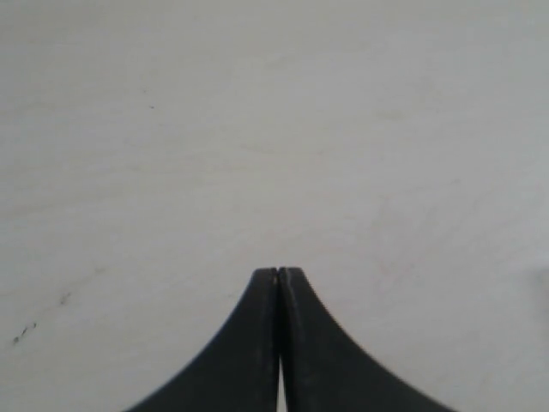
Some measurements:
Please compare the point at (128, 101) and the point at (348, 247) and say which is nearer to the camera.
A: the point at (128, 101)
B: the point at (348, 247)
Answer: B
For this photo, is the point at (458, 389) or the point at (287, 193) closer to the camera?
A: the point at (287, 193)
B: the point at (458, 389)
Answer: B
Let me know the depth of the point at (488, 51).
A: 15cm
B: 31cm
Answer: B
Taking 50cm as the threshold, is the point at (506, 61) beyond it from the camera?
A: No
B: Yes
Answer: A
How far back from the lens is the point at (158, 125)?
A: 18cm
B: 28cm
C: 12cm
Answer: B
